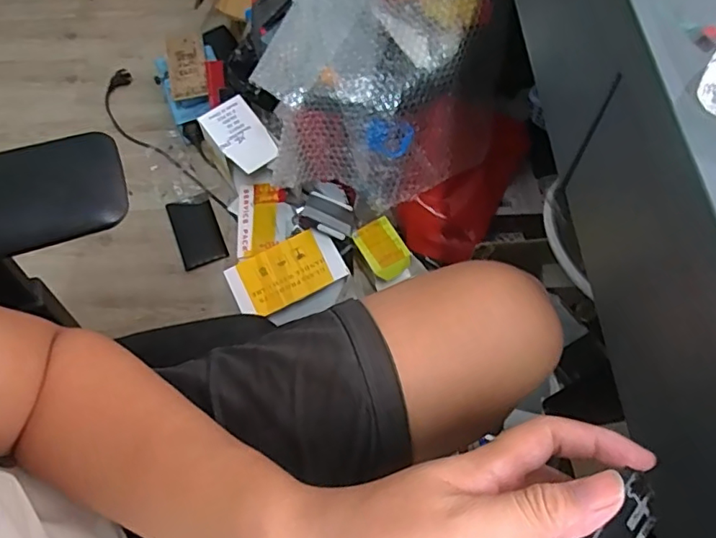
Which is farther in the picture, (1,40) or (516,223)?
(1,40)

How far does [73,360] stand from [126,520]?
0.103m

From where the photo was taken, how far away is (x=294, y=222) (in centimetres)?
110.5

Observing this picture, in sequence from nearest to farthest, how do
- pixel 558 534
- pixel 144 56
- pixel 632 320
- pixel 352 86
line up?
1. pixel 558 534
2. pixel 632 320
3. pixel 352 86
4. pixel 144 56

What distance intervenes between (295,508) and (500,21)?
2.470 feet

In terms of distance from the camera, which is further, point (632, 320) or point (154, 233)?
point (154, 233)

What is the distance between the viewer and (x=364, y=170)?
0.855 meters

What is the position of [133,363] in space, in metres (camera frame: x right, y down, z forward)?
(-0.145, 0.061, 0.354)

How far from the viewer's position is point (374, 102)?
79.1 cm

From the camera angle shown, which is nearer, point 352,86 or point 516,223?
point 352,86

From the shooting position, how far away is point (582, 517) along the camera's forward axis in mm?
219

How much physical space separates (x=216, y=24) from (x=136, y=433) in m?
1.284

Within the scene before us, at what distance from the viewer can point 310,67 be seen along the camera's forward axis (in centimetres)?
79.4

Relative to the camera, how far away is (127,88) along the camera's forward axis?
51.45 inches

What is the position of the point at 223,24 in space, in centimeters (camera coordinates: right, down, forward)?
(-33.2, -60.4, 135.6)

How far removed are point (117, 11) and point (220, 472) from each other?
1520 millimetres

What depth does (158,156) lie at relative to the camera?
1199mm

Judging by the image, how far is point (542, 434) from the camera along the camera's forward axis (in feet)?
0.892

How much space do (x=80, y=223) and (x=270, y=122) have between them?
2.578 feet

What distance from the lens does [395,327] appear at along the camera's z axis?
410 mm

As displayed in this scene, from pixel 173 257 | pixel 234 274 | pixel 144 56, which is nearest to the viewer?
pixel 234 274

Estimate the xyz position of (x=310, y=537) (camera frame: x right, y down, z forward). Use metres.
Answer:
(-0.020, 0.115, 0.236)

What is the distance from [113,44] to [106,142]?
1.153m
